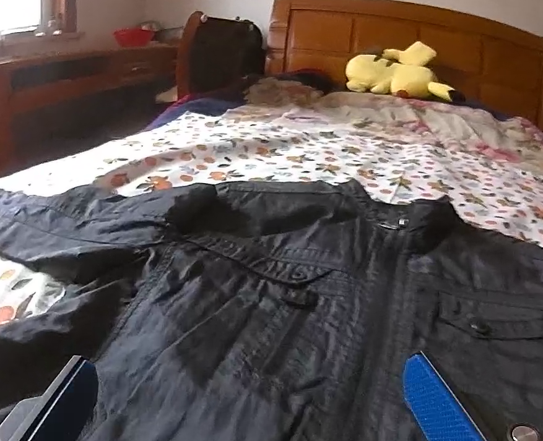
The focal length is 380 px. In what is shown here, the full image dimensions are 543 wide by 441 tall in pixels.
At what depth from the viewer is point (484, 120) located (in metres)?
1.283

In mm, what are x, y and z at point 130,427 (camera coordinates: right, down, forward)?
(-80, 117, 183)

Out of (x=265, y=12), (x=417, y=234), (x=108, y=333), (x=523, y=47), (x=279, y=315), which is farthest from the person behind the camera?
(x=265, y=12)

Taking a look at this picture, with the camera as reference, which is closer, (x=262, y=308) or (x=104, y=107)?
(x=262, y=308)

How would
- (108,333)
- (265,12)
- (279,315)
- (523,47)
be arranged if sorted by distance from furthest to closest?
(265,12) → (523,47) → (279,315) → (108,333)

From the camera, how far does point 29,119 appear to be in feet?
3.695

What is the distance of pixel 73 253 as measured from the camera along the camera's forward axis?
32.8cm

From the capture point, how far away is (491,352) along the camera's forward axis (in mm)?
256

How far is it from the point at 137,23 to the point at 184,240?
2.192 meters

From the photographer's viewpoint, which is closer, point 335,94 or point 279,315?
point 279,315

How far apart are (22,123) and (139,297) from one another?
1.184 m

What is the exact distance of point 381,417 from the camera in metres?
0.203

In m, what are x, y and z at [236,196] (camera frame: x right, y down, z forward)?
(-0.043, -0.029, 0.464)

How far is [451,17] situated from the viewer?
1.496 meters

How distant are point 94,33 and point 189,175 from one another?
1.715 m

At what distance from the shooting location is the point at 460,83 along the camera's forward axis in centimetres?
153.9

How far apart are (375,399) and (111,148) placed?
31.38 inches

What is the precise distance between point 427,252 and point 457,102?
1.261m

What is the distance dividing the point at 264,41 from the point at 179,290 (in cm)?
184.3

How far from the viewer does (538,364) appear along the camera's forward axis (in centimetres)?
23.7

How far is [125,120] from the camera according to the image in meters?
1.520

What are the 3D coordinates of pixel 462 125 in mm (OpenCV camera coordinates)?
(700, -358, 1241)

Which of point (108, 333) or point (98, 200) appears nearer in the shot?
point (108, 333)
